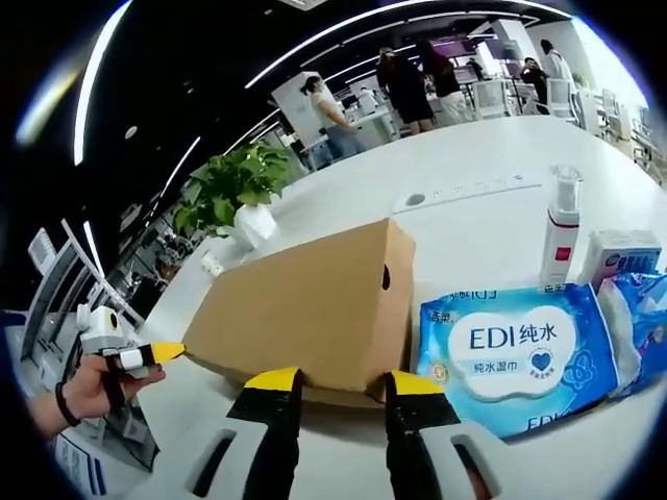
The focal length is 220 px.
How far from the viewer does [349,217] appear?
46.4cm

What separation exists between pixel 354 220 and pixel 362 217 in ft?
0.05

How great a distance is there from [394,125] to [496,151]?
270.5cm

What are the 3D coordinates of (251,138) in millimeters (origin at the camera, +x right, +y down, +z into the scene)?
(-2539, -3643, 4992)

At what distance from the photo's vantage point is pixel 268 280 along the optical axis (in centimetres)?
20.4

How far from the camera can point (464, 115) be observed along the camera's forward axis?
1.77 meters

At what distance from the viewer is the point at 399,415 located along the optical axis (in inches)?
2.78

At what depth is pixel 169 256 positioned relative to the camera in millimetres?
4503

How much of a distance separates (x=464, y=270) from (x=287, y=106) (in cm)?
576.2

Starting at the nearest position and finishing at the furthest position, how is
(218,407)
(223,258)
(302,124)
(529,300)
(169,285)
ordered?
(529,300)
(218,407)
(223,258)
(169,285)
(302,124)

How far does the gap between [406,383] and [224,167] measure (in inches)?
23.51

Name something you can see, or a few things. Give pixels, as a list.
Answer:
- spray bottle (561,224)

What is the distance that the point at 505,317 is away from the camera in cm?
13.7

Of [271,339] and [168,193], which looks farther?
[168,193]

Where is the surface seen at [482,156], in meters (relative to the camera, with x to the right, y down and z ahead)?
(0.328, -0.263, 0.394)

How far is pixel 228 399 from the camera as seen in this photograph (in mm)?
248

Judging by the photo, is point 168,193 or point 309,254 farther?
point 168,193

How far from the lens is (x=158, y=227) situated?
14.806 ft
